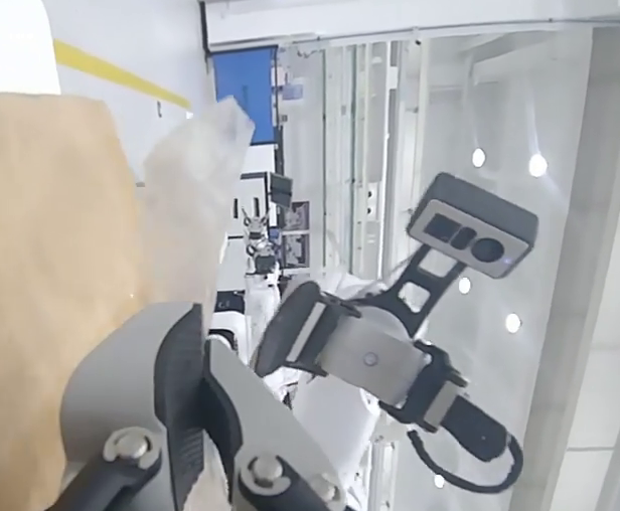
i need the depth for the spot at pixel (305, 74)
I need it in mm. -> ~6719 mm
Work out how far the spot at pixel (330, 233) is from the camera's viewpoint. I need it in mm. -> ~7017 mm
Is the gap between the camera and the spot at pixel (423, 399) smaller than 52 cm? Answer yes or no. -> Yes
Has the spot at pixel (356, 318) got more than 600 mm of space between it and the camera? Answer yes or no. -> No
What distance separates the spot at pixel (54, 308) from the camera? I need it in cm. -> ~14.7 cm
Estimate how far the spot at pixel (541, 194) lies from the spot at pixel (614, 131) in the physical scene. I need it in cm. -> ~94.0 cm
